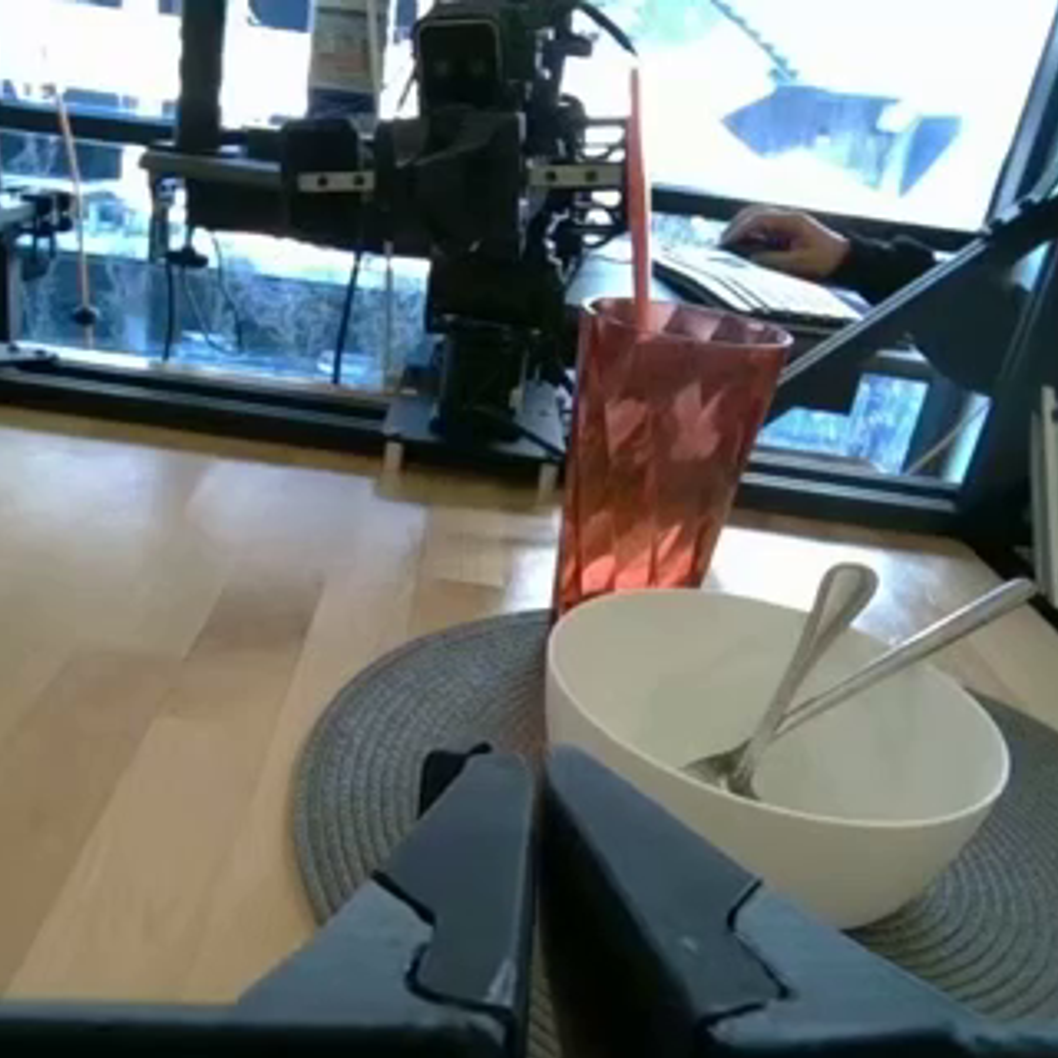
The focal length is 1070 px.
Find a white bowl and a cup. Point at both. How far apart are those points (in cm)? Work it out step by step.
White bowl: pixel (881, 778), depth: about 39.5 cm
Cup: pixel (676, 375), depth: about 45.7 cm
Gap in the image plane: about 17.3 cm
Depth gap = 45.7 - 39.5 = 6.2 cm
Total distance = sqrt(gap in the image plane^2 + depth gap^2) = sqrt(17.3^2 + 6.2^2) = 18.4 cm
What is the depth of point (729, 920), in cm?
6.8
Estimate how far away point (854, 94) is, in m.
2.829
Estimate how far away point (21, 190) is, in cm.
205.5
